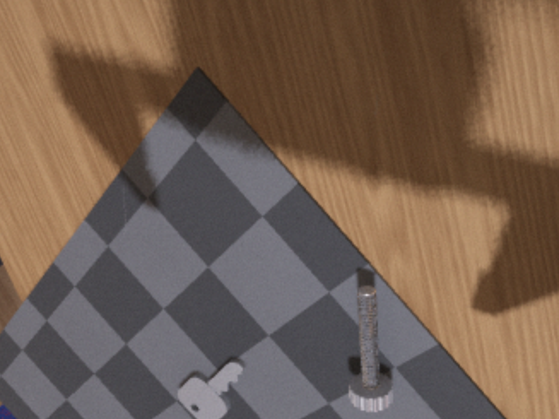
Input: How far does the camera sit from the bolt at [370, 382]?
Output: about 17.2 centimeters
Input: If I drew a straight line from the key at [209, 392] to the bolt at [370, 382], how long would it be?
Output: about 7.7 centimeters
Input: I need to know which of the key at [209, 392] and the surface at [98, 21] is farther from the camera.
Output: the key at [209, 392]
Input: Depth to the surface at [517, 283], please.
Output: about 15.1 centimeters
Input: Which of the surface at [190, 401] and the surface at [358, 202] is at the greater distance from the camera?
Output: the surface at [190, 401]
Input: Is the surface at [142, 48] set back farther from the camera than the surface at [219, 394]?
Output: no
